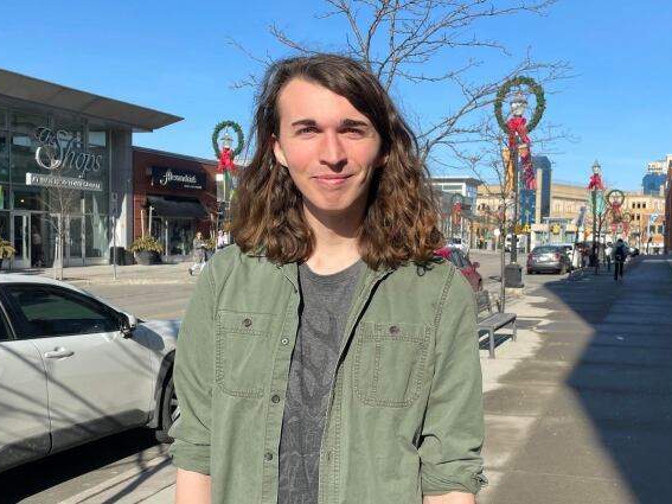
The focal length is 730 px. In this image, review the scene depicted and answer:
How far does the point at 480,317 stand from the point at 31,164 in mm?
24250

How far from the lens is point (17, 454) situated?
187 inches

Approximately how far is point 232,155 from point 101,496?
2707 centimetres

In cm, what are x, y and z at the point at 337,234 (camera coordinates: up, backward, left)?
(5, -187, 0)

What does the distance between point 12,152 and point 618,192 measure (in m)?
34.0

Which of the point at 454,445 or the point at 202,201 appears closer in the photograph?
the point at 454,445

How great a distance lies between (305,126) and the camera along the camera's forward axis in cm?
177

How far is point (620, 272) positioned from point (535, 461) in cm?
2525

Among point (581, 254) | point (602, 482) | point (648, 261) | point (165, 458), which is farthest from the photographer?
point (648, 261)

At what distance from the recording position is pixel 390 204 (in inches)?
74.0

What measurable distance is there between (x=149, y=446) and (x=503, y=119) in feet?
30.9

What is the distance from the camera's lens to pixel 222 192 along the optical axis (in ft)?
128

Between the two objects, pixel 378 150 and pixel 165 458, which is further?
pixel 165 458

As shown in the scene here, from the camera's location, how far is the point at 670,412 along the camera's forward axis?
682 centimetres

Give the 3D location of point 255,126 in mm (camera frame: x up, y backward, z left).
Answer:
(353, -2059, 226)

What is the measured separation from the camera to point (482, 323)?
9968 millimetres

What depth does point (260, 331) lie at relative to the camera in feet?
5.69

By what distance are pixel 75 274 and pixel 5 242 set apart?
2842mm

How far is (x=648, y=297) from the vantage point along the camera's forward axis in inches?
775

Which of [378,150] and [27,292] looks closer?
[378,150]

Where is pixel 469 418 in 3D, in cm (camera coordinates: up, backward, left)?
(-39, -171, -32)

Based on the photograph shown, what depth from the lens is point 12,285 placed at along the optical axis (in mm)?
5180

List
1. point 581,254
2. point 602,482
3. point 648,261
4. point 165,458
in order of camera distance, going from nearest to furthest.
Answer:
point 602,482, point 165,458, point 581,254, point 648,261
